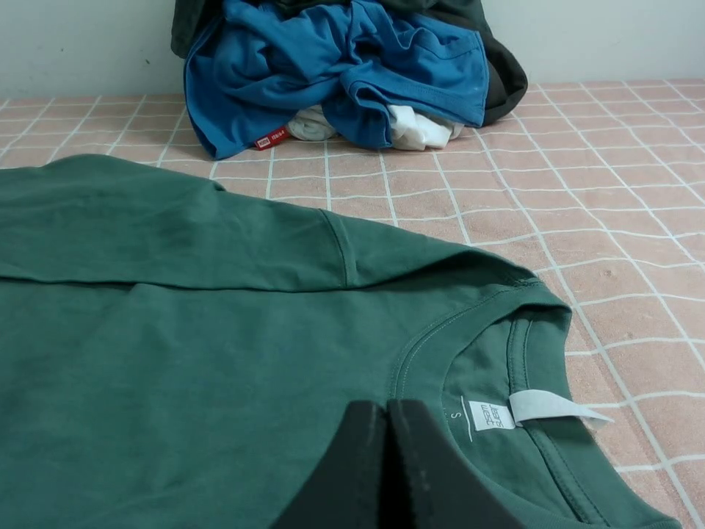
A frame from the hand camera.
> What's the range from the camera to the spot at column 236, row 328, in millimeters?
387mm
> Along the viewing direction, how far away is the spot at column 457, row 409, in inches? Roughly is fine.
13in
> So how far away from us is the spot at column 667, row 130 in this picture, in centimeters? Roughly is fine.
63cm
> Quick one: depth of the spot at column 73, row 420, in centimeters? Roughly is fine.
33cm
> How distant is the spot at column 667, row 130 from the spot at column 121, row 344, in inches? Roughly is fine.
21in
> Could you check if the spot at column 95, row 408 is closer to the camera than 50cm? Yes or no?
yes
